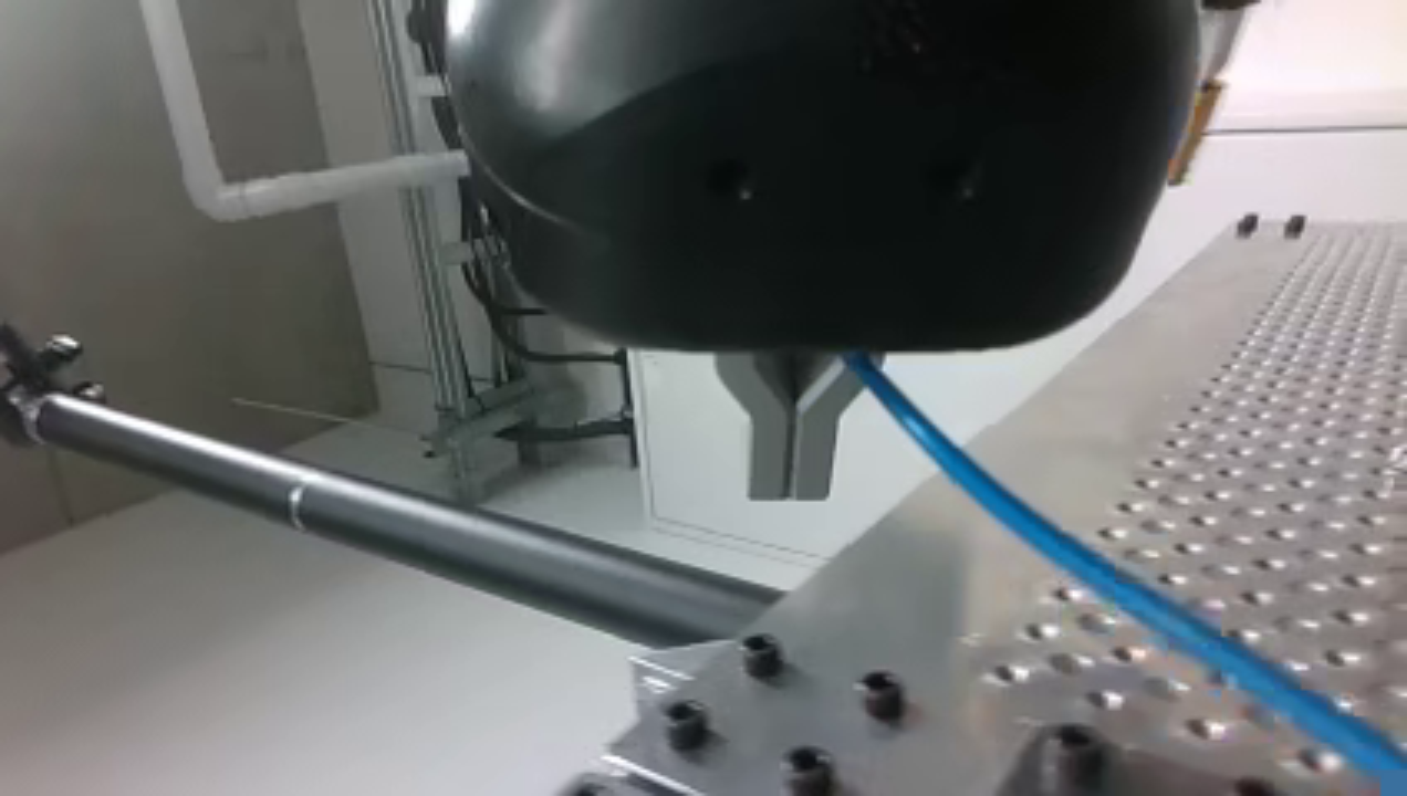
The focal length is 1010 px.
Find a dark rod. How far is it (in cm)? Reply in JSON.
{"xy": [662, 605], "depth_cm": 32.9}
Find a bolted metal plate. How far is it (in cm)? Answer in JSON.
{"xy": [1202, 449], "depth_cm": 34.3}
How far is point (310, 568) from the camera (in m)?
1.838
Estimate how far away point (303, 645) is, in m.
1.593
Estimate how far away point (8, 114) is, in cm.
188.1
